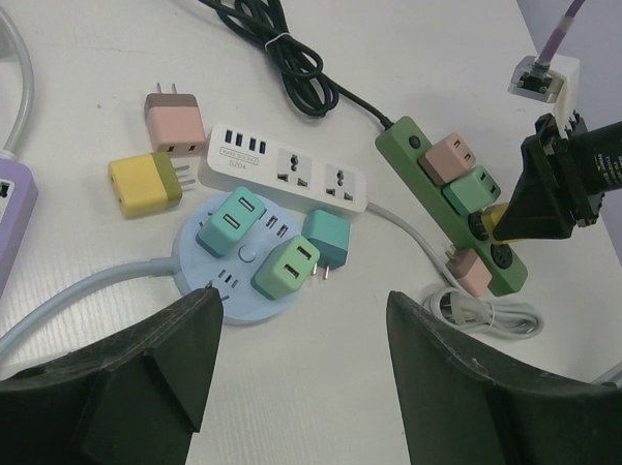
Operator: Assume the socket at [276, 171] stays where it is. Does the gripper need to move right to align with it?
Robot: nope
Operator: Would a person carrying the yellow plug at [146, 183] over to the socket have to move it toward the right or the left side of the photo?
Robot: right
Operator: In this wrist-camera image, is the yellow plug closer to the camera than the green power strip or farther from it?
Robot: closer
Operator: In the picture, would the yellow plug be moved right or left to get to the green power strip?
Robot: right
